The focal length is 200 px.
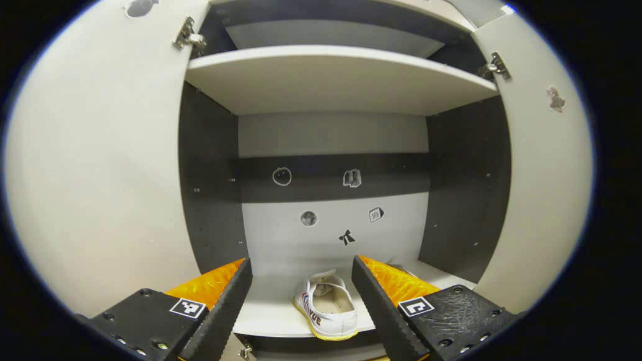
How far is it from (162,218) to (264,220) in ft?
1.061

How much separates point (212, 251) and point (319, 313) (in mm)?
192

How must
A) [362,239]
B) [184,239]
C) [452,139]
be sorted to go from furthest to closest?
[362,239]
[452,139]
[184,239]

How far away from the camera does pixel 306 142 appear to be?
43.9cm

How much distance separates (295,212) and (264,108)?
273 mm

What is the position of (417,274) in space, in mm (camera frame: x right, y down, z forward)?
(259, 281, 427)

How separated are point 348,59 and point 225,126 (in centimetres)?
26.9

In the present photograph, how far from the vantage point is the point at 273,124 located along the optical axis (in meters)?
0.424

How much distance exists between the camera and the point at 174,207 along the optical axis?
15.5 cm

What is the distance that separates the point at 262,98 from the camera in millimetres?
302

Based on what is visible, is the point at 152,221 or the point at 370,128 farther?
the point at 370,128

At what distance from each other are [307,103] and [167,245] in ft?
1.144

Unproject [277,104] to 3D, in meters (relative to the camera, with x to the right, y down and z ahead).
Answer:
(-0.082, -0.166, 0.352)

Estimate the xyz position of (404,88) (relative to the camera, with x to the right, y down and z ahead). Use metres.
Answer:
(0.136, -0.164, 0.264)

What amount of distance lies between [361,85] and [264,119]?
247 millimetres

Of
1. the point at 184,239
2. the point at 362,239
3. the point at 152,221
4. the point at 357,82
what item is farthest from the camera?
the point at 362,239

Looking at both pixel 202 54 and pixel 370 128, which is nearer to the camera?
pixel 202 54

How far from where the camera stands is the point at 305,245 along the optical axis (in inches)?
18.62

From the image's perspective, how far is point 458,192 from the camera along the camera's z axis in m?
0.363

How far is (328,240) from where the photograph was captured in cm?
47.9

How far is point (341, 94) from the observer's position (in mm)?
307

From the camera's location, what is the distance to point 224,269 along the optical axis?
117 mm

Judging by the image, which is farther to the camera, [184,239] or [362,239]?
[362,239]
